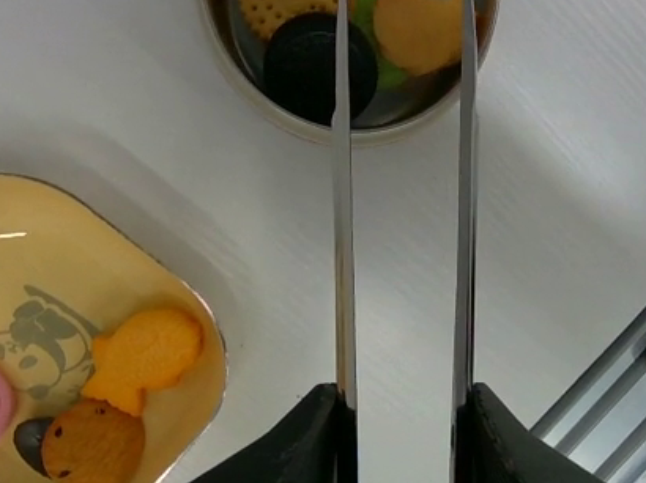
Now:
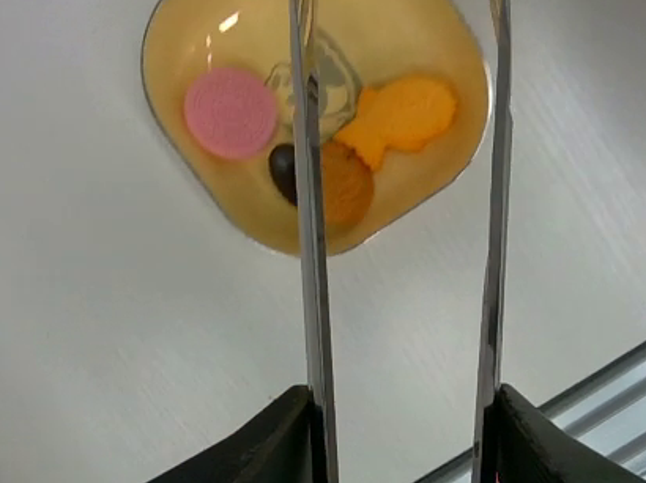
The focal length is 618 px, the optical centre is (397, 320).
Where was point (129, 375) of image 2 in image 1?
out of view
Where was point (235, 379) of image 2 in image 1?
out of view
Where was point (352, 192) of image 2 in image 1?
[118, 445]
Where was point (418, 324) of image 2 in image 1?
out of view
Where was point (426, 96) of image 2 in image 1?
[160, 334]
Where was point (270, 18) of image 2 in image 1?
out of view
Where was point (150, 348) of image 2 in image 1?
out of view
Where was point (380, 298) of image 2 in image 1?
out of view
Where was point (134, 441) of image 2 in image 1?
out of view
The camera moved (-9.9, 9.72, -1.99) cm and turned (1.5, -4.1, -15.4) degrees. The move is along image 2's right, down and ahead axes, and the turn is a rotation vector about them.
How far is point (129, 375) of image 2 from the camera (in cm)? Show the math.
In image 1: out of view, so can't triangulate
Depth by eye ≈ 34.7 cm
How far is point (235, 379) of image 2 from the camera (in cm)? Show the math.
In image 1: out of view, so can't triangulate
Depth by eye ≈ 34.9 cm
